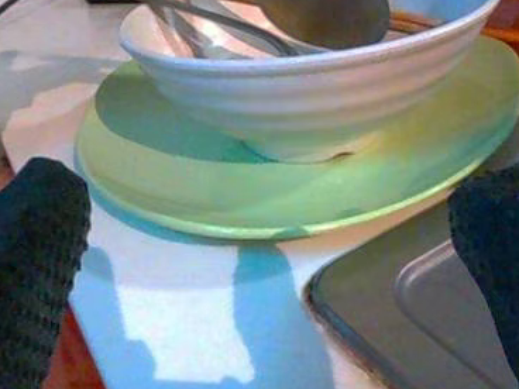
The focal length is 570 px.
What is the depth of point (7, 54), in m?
0.515
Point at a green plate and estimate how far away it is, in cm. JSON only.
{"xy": [168, 168], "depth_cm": 25.4}
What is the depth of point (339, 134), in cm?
21.0
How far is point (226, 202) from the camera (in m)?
0.225
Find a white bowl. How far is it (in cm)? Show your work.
Position in the image: (306, 107)
Edges: (166, 98), (482, 28)
Span in pixels = √((482 − 166)² + (98 − 28)²) = 324 px
Physical span ≈ 11.7 cm
Depth = focal length × physical span ÷ span in pixels = 570 × 11.7 ÷ 324 = 20.6 cm
